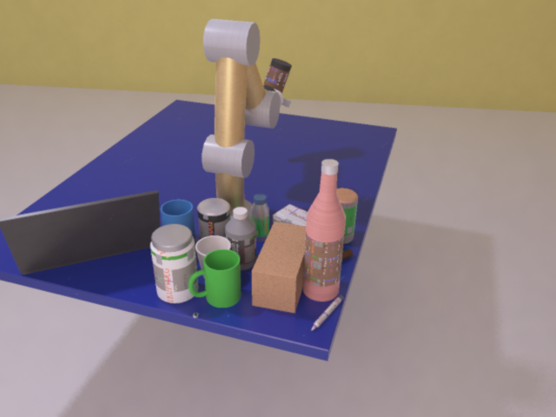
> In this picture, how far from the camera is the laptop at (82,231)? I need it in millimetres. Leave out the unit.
1097
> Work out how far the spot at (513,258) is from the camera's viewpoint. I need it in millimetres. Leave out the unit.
2299
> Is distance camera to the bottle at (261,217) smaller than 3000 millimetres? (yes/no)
yes
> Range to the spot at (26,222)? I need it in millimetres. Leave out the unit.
1017
